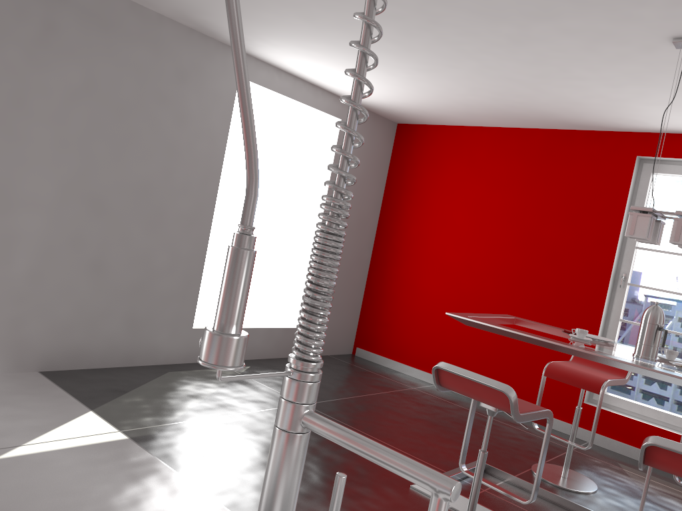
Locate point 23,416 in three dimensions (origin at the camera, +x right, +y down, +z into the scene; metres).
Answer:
(-1.74, 0.88, 3.24)

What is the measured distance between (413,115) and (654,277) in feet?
8.72

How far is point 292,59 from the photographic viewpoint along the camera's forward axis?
4731 millimetres

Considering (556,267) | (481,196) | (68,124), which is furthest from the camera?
(481,196)

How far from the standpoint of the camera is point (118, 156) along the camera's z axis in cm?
416

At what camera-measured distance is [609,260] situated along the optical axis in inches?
194

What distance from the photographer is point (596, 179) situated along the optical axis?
5064 millimetres

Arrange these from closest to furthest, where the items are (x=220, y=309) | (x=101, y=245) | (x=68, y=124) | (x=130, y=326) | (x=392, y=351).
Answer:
(x=220, y=309) → (x=68, y=124) → (x=101, y=245) → (x=130, y=326) → (x=392, y=351)

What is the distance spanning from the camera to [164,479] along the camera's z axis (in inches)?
111

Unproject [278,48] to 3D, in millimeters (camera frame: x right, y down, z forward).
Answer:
(-475, -1577, 4505)

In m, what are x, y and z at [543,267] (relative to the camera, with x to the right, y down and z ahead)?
(1.81, 0.11, 5.29)

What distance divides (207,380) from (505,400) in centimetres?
277

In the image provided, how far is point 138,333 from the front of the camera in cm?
452

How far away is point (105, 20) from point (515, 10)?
8.67 feet

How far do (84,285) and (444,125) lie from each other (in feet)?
12.4

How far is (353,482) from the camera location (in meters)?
3.22

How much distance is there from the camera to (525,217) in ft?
17.9

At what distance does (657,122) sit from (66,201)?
4.33 metres

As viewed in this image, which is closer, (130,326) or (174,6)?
(174,6)

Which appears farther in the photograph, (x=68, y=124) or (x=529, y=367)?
(x=529, y=367)

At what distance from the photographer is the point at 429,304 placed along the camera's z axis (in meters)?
6.01

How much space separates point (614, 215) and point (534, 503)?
8.59ft
